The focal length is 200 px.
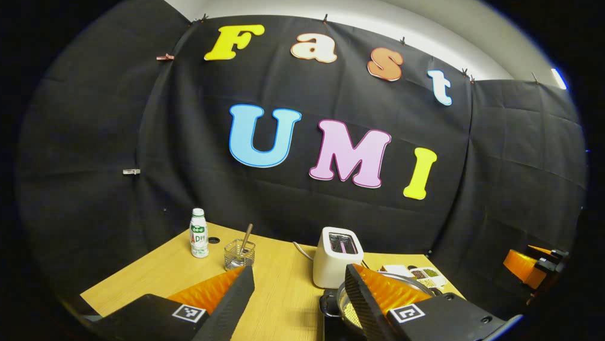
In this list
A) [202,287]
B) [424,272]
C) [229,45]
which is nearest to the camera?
[202,287]

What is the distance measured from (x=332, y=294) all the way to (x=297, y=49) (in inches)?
46.14

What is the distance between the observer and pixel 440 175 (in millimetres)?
883

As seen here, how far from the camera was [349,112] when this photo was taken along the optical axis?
865 mm

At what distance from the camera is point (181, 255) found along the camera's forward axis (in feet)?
1.702

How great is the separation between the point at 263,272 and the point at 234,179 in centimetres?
50.6

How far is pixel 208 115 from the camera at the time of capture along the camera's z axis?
84.1 centimetres

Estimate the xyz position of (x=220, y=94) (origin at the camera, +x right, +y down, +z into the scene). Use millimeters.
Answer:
(-401, -430, 834)

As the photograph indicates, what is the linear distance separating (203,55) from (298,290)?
131.3 centimetres

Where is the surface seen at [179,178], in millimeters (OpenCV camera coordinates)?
(-624, 36, 849)

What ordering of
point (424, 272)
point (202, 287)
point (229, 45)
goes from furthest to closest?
point (229, 45) → point (424, 272) → point (202, 287)

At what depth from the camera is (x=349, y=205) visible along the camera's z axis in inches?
35.48

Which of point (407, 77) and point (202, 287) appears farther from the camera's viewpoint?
point (407, 77)

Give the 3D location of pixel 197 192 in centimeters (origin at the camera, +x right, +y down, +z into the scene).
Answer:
(-52.4, 11.5, 86.3)

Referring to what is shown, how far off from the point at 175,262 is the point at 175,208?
18.09 inches

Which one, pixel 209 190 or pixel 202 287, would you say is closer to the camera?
pixel 202 287

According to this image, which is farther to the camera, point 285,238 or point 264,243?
point 285,238

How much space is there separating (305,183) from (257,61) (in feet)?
2.431

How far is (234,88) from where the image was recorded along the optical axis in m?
0.835

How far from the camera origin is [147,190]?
31.10 inches

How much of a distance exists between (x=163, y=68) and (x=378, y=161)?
1345 mm

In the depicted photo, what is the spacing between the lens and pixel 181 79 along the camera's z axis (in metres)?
0.801

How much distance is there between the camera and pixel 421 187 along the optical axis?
2.910 ft
